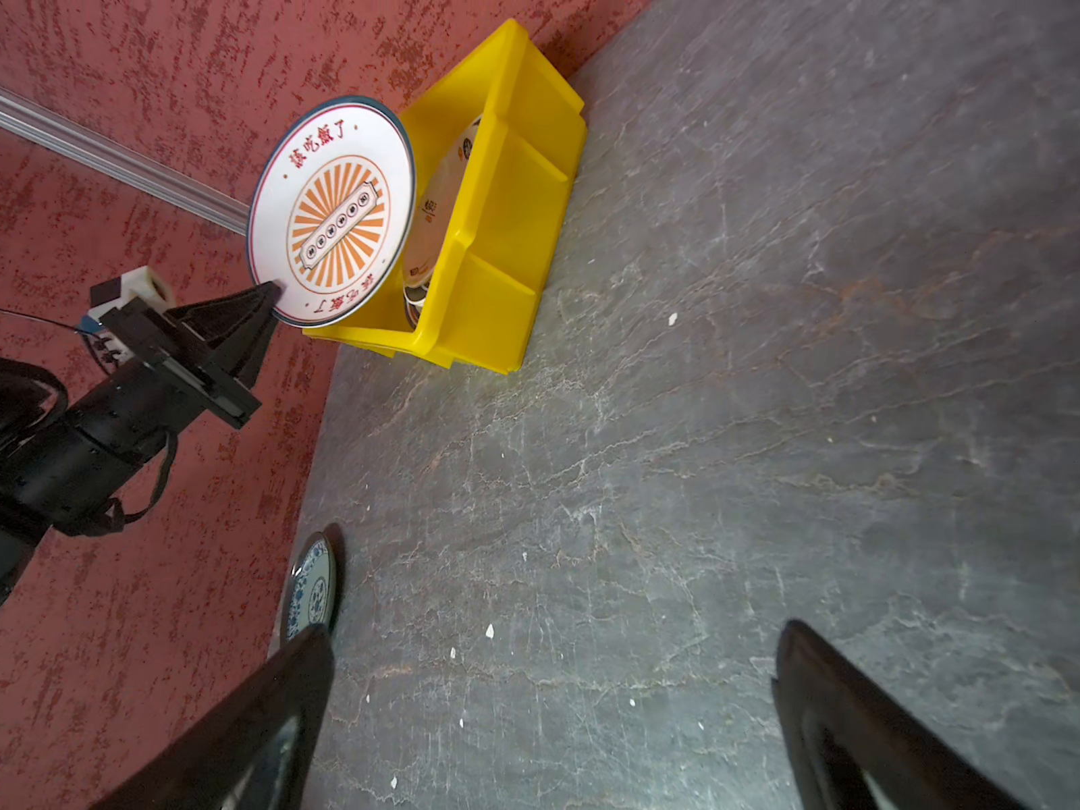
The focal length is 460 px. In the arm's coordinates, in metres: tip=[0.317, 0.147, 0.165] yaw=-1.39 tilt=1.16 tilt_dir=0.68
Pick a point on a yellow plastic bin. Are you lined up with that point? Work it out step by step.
Yellow plastic bin: at (511, 204)
Where the gripper would land if lowered vertically: (813, 643)
Error right in the picture ≈ -0.122 m
Error up in the picture ≈ 0.282 m
Picture right, in the arm's axes = (cos(yaw), sin(yaw)) = (cos(-1.39), sin(-1.39)) = (0.180, -0.984)
Picture up, in the arm's axes = (-sin(yaw), cos(yaw)) = (0.984, 0.180)
Move = error right × picture right + error up × picture up = -0.122 × (0.180, -0.984) + 0.282 × (0.984, 0.180) = (0.256, 0.171) m
New position = tip + move = (0.317, 0.147) + (0.256, 0.171) = (0.573, 0.318) m
Distance to move = √(0.256² + 0.171²) = 0.308 m
Lined up (within 0.02 m)? 0.308 ≥ 0.02, so no
